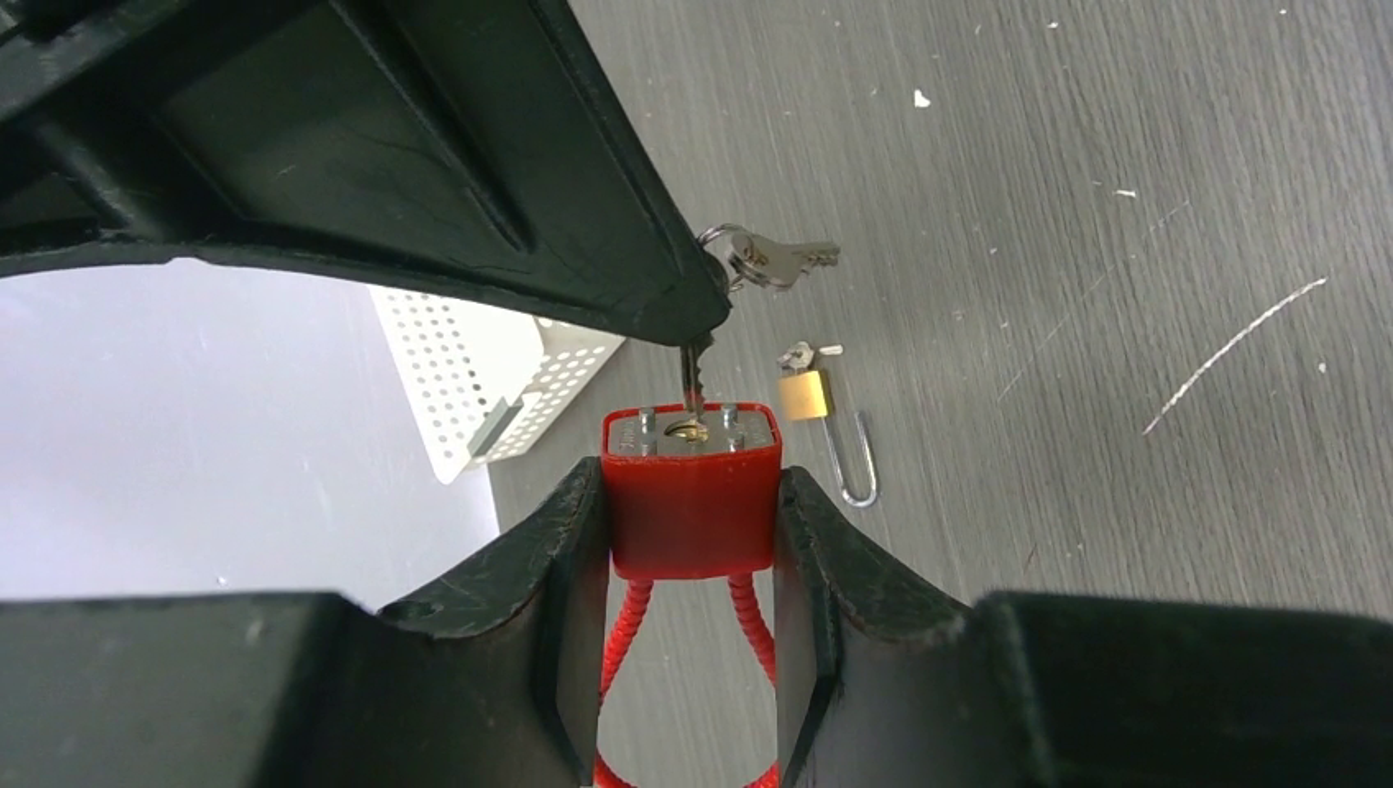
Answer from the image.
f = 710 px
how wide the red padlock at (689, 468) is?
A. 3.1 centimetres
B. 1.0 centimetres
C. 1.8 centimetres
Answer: A. 3.1 centimetres
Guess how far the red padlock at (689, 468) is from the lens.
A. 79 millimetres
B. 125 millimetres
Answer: B. 125 millimetres
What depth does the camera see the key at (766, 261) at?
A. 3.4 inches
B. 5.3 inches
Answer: B. 5.3 inches
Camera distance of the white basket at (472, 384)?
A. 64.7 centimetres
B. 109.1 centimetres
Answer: A. 64.7 centimetres
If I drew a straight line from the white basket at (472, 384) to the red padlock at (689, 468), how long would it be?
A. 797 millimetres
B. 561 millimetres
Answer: B. 561 millimetres
